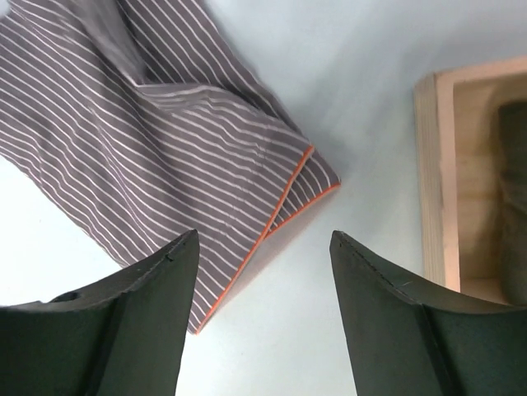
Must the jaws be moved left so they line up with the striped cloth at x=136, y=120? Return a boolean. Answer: true
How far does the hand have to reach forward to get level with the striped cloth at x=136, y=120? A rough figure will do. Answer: 9cm
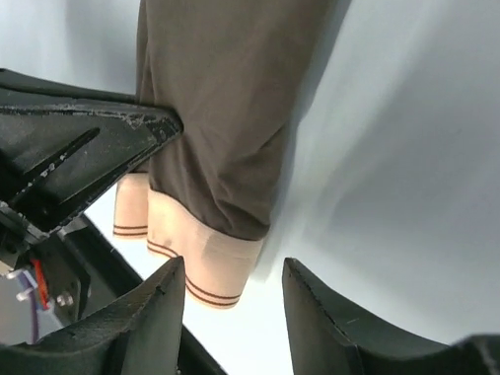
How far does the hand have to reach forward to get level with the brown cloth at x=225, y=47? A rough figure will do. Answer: 6cm
